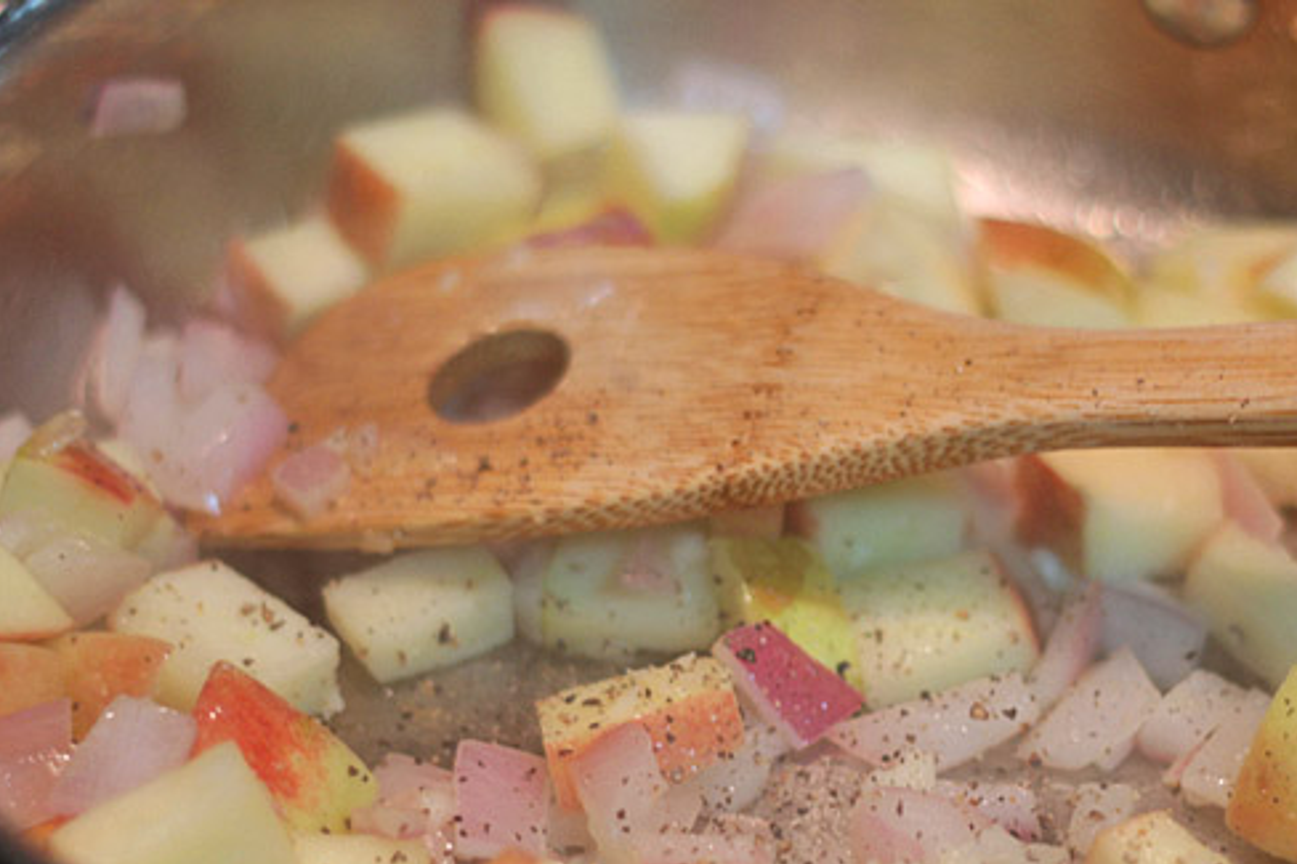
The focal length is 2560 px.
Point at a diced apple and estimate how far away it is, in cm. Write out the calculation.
Pixel: (190, 846)
Opposite edges: (51, 838), (296, 857)
Span in the image = √((296 - 51)² + (857 - 838)²) = 246 px
Actual span ≈ 2.1 cm
Depth = focal length · actual span / span in the image = 2560 · 2.1 / 246 = 21.9 cm
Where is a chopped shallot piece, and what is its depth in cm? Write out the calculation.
Pixel: (942, 724)
Opposite edges: (833, 743), (1037, 703)
Span in the image = √((1037 - 833)² + (743 - 703)²) = 208 px
Actual span ≈ 2.1 cm
Depth = focal length · actual span / span in the image = 2560 · 2.1 / 208 = 25.8 cm
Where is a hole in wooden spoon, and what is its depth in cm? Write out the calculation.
Pixel: (498, 376)
Opposite edges: (429, 402), (564, 346)
Span in the image = √((564 - 429)² + (402 - 346)²) = 146 px
Actual span ≈ 1.6 cm
Depth = focal length · actual span / span in the image = 2560 · 1.6 / 146 = 28.1 cm
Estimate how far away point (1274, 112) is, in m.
0.304
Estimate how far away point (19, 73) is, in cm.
26.4
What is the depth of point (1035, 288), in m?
0.290
